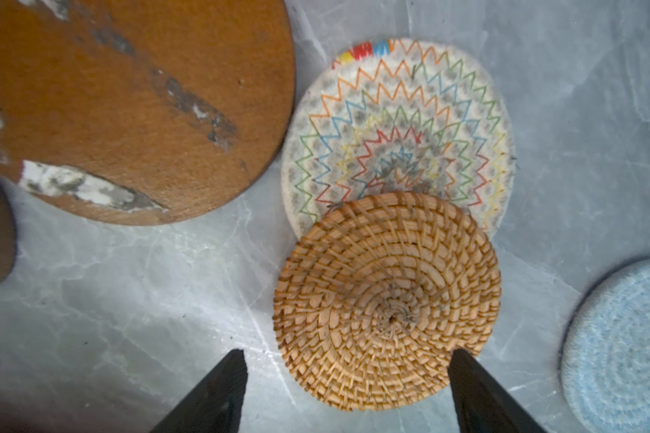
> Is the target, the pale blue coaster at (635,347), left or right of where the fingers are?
Right.
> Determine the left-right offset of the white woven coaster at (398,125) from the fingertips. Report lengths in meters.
Right: 0.021 meters.
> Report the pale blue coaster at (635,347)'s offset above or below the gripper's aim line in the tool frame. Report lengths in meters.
Down: 0.046 meters.
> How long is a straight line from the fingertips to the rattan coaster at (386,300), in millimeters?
30 millimeters.
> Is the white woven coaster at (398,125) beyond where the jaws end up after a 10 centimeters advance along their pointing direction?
No.
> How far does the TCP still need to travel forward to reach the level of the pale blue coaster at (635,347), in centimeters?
3.9 centimeters.
